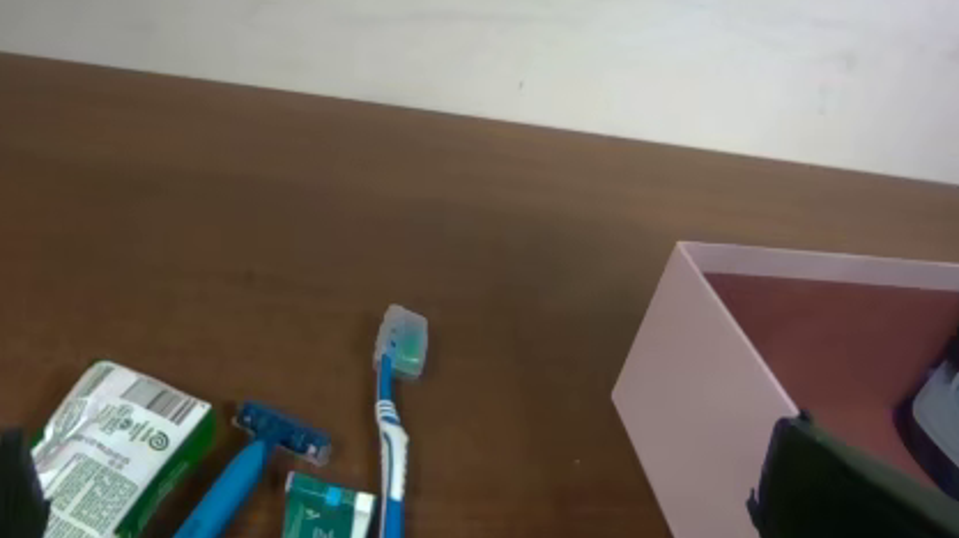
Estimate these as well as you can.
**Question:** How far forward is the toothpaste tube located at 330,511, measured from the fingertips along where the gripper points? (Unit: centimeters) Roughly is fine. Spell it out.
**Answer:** Twelve centimetres.

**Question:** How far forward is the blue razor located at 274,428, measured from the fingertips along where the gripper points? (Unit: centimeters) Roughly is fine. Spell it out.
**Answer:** Sixteen centimetres.

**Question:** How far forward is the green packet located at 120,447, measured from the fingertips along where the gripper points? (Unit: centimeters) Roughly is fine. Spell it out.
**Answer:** Twelve centimetres.

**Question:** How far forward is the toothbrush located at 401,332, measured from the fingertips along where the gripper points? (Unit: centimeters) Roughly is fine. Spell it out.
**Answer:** Twenty-two centimetres.

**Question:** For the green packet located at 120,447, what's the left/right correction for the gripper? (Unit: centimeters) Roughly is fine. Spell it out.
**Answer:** Ten centimetres to the left.

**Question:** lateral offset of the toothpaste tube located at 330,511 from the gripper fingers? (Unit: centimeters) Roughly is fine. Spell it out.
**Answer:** Three centimetres to the left.

